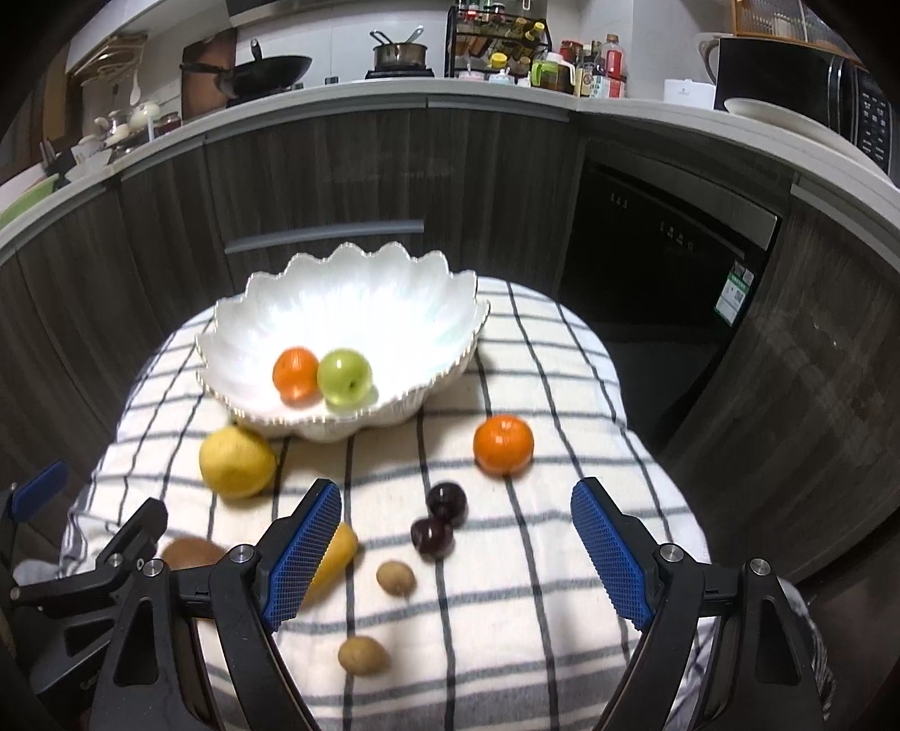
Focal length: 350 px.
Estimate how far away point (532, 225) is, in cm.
86.8
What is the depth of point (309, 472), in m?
0.254
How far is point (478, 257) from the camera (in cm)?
92.5
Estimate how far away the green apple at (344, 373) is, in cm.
29.6
